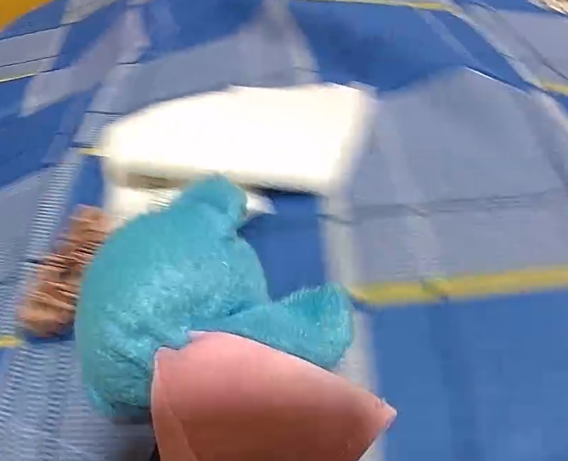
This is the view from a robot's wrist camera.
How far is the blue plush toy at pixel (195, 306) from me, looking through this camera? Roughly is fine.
11 centimetres
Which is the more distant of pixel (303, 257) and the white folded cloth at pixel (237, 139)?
the white folded cloth at pixel (237, 139)
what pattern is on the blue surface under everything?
plaid
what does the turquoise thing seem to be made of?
soft fuzzy plush fabric
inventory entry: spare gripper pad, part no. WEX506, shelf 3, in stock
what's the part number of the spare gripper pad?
WEX506
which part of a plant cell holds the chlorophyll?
the chloroplasts
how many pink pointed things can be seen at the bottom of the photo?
one
